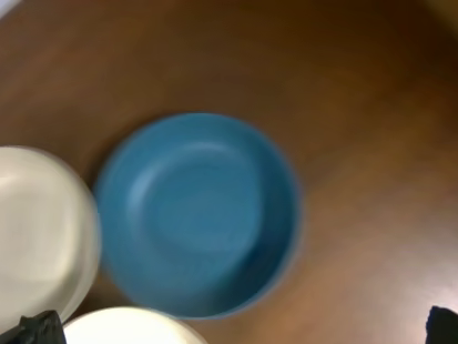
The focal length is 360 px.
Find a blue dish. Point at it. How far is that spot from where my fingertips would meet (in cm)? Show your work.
Where the fingertips would meet: at (235, 330), depth ≈ 9.5 cm
Blue dish: at (196, 190), depth ≈ 40.1 cm
Ahead = object depth - fingertip depth = 40.1 - 9.5 = 30.6 cm
Right of the fingertips ≈ -4.4 cm
Down from the fingertips ≈ -4.4 cm
Distance = √(ahead² + right² + down²) = √(30.6² + (-4.4)² + (-4.4)²) = 31.2 cm
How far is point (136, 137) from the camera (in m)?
0.387
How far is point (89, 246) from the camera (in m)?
0.400
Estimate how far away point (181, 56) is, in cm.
42.9
